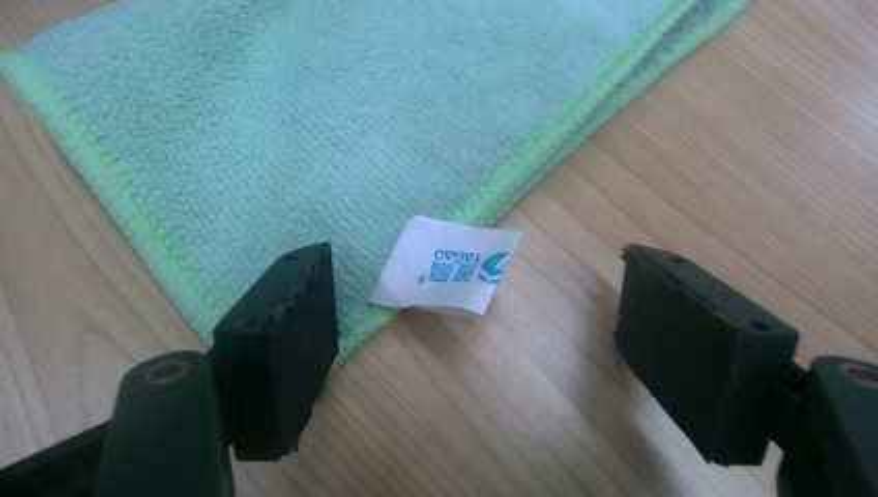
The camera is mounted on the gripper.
the small white tag measured width: 1.0 inches
measured depth of the small white tag: 3.6 inches
true distance the small white tag at (x=446, y=264) to the green microfiber cloth at (x=270, y=125): 2.8 inches
